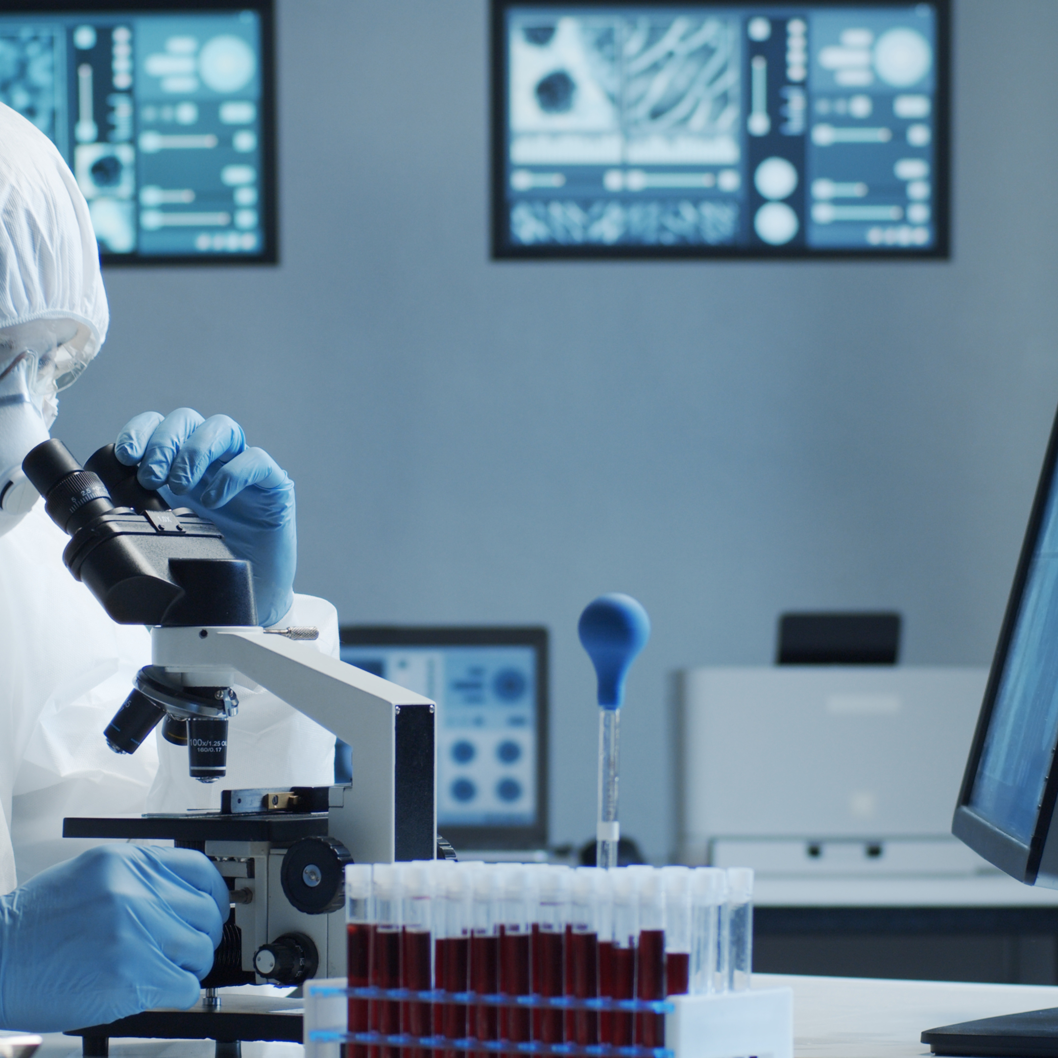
1. What would you say the width of the test tube with red liquid at x=417, y=946 is?
0.5 inches
2. Is the microscope or the test tube with red liquid at x=417, y=946 the nearer one?
a) the test tube with red liquid b) the microscope
a
3. Edge to edge, how wide is the microscope?
a) 1.7 inches b) 4.3 inches c) 2.7 inches d) 6.9 inches
d
4. Camera distance of the blue latex glove at x=103, y=938?
a) 186.5 inches b) 85.6 inches c) 39.3 inches
c
